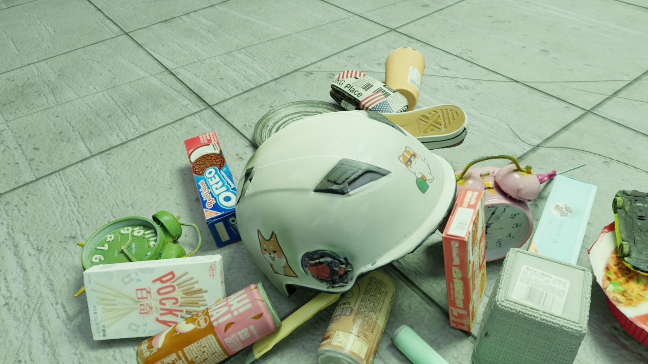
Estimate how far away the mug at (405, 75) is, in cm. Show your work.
Edge pixels: (419, 52), (407, 110)
Physical size ≈ 11.3 cm
Apparent size = √((419 − 407)² + (110 − 52)²) = 59 px
Focal length ≈ 460 px
Depth = focal length × physical size / apparent size = 460 × 11.3 / 59 = 88.1 cm
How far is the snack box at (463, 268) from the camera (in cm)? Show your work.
Edge pixels: (464, 187), (463, 331)
Physical size ≈ 15.6 cm
Apparent size = √((464 − 463)² + (331 − 187)²) = 144 px
Depth = focal length × physical size / apparent size = 460 × 15.6 / 144 = 49.8 cm
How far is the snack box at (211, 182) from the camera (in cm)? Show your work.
Edge pixels: (200, 134), (232, 242)
Physical size ≈ 17.2 cm
Apparent size = √((232 − 200)² + (242 − 134)²) = 113 px
Depth = focal length × physical size / apparent size = 460 × 17.2 / 113 = 70.0 cm
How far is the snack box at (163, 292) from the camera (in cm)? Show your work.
Edge pixels: (87, 303), (225, 291)
Physical size ≈ 16.3 cm
Apparent size = √((225 − 87)² + (303 − 291)²) = 139 px
Depth = focal length × physical size / apparent size = 460 × 16.3 / 139 = 53.9 cm
